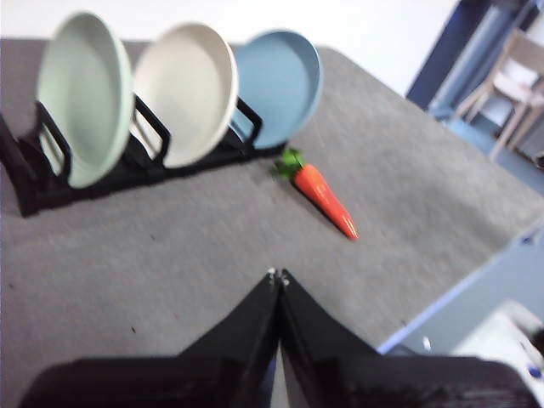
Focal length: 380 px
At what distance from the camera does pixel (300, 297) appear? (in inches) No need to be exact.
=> The depth is 4 inches.
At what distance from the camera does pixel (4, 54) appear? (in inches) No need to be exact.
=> The depth is 26 inches.
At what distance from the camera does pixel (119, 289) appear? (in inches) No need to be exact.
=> The depth is 16 inches.
